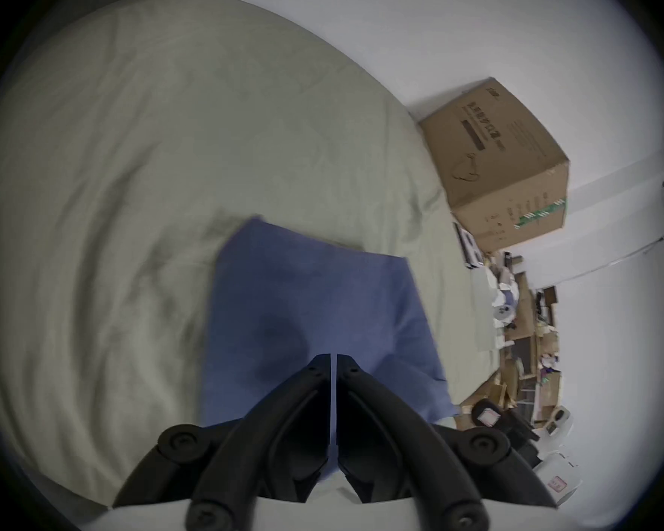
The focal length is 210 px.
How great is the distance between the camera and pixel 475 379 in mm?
485

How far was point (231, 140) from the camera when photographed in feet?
0.60

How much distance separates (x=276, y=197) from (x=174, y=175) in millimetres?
102

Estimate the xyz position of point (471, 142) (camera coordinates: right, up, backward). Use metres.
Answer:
(0.553, 0.492, -0.638)

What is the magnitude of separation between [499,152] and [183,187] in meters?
0.89

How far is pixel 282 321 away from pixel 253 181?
136 millimetres

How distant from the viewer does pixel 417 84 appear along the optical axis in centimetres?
69.9

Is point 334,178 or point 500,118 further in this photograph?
point 500,118

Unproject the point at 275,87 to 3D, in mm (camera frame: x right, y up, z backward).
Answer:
(-91, 278, -250)

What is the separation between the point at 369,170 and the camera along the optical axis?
0.34 metres

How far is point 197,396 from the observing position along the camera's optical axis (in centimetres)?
11.5

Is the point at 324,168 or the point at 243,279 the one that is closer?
the point at 243,279

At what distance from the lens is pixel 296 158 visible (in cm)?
23.6

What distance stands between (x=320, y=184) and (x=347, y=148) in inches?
4.79

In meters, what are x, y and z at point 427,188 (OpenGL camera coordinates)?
(0.271, 0.219, -0.542)

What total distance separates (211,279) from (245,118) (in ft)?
0.63

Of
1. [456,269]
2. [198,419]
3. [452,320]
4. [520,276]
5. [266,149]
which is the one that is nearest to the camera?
[198,419]

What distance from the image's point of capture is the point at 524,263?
194.2 cm

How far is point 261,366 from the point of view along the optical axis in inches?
5.65

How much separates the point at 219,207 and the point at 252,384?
0.14 meters

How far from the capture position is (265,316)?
0.16m

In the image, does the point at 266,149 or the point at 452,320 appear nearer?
the point at 266,149

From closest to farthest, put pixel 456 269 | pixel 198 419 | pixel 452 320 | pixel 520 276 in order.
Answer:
pixel 198 419, pixel 452 320, pixel 456 269, pixel 520 276
